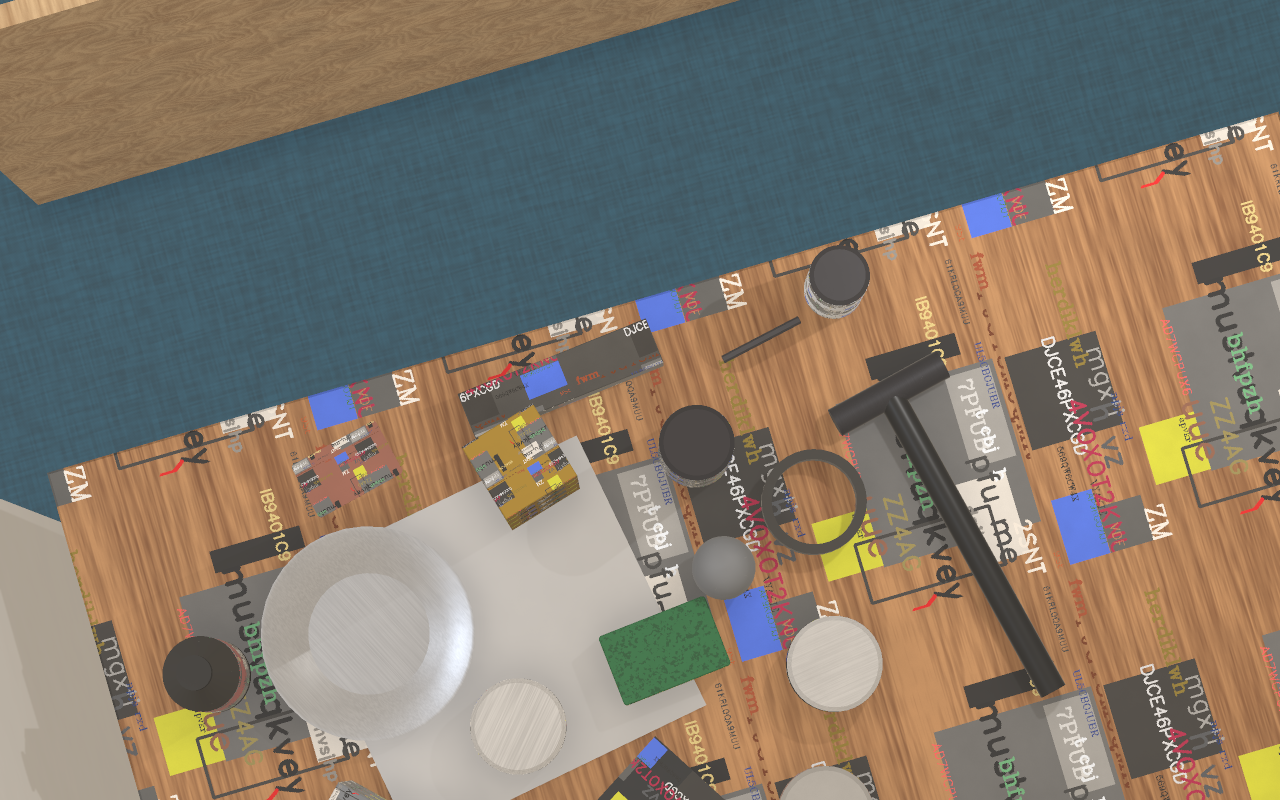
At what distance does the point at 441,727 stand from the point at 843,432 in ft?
1.459

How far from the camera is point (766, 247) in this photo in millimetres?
4920

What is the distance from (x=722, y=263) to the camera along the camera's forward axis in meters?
4.919

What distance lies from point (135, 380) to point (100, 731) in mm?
444

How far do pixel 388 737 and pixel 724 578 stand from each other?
0.330 m

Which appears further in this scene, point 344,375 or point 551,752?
point 344,375

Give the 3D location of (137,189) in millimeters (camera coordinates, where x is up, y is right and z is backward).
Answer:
(224, -535, -4924)

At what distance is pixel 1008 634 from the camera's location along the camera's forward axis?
411.6cm

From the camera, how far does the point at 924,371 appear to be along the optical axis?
162.44 inches

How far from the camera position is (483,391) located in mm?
4112

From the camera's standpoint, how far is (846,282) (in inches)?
158.42

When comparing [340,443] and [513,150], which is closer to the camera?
[340,443]

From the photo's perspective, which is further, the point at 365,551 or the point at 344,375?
the point at 344,375

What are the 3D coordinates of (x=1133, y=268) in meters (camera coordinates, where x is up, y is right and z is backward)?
(0.118, 0.444, -4.160)

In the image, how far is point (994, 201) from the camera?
4164 mm

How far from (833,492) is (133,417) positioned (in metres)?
1.043

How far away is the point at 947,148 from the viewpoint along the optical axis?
4.929 m
